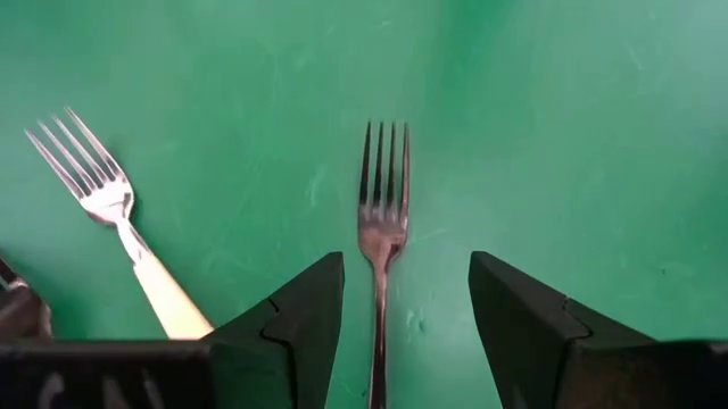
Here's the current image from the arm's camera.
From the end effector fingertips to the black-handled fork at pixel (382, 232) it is 2.9 in.
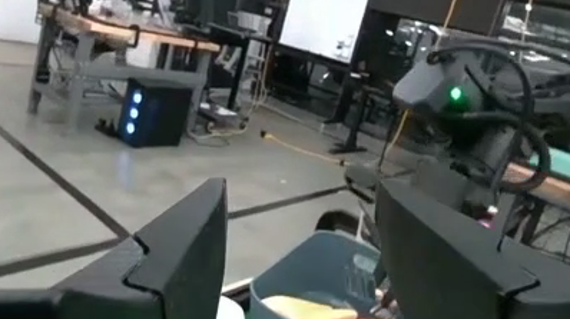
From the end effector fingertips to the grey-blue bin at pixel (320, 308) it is 14.3 in.
